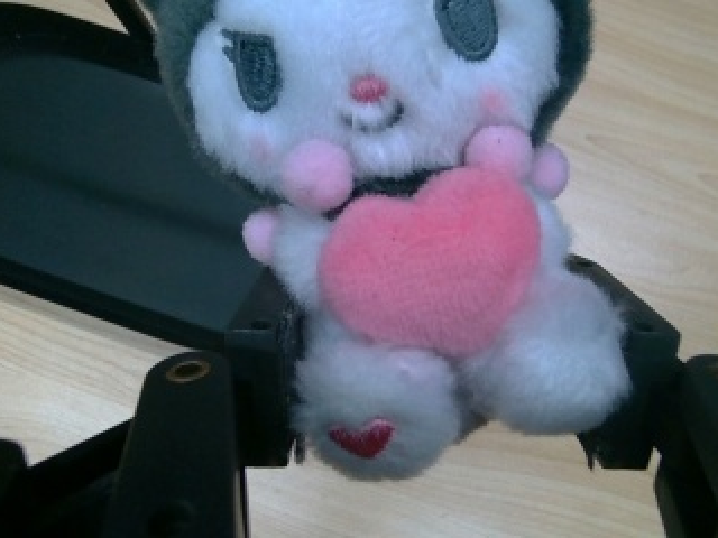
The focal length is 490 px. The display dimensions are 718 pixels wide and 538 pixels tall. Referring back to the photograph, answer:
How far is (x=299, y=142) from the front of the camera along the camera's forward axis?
77mm

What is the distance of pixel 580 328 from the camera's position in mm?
70

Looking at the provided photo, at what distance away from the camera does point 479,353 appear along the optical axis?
71mm

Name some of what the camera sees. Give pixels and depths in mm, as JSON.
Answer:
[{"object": "small white plush toy", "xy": [416, 225], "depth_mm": 70}]

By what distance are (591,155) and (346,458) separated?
284mm

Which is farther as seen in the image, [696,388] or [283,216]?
[283,216]

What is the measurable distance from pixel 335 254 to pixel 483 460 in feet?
0.80

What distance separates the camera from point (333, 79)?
72mm

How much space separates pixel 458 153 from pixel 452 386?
0.119ft

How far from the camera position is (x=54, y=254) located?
11.68 inches

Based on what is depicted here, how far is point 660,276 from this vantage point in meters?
0.29

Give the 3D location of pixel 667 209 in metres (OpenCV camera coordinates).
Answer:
(0.193, -0.037, 0.292)

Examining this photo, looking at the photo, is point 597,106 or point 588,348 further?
point 597,106

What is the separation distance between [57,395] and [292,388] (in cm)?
26.8

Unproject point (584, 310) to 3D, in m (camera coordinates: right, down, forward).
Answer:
(0.034, 0.006, 0.072)

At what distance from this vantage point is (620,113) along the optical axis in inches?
11.86

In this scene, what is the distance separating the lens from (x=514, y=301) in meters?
0.07

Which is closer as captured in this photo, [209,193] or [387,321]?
[387,321]
